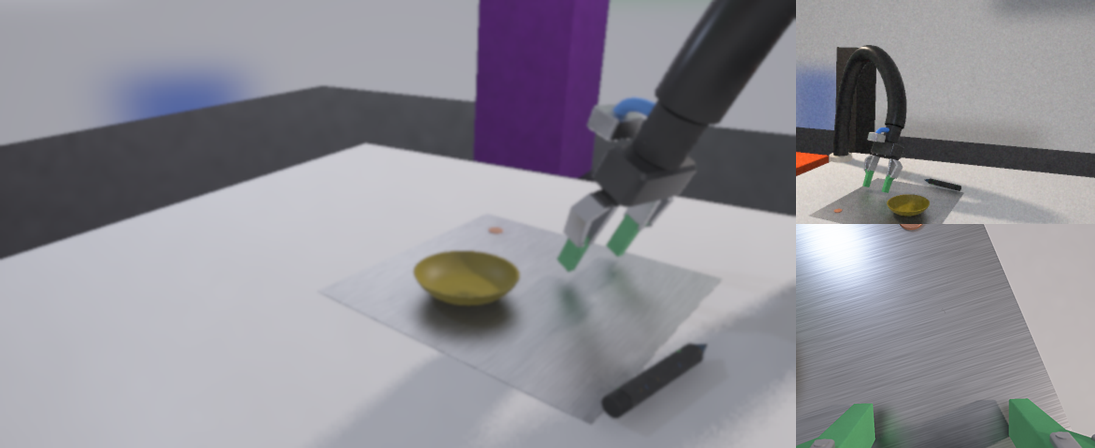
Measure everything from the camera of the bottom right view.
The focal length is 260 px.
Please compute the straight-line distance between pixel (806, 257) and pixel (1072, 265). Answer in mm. roughly 177 millimeters
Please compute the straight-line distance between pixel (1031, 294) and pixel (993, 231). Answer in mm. roughly 52 millimeters
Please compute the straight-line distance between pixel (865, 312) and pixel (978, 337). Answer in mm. roughly 73 millimeters
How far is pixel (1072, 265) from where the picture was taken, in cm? roughly 17.1 centimeters
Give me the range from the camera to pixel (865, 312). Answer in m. roughly 0.162 meters
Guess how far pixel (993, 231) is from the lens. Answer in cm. roughly 18.1 centimeters
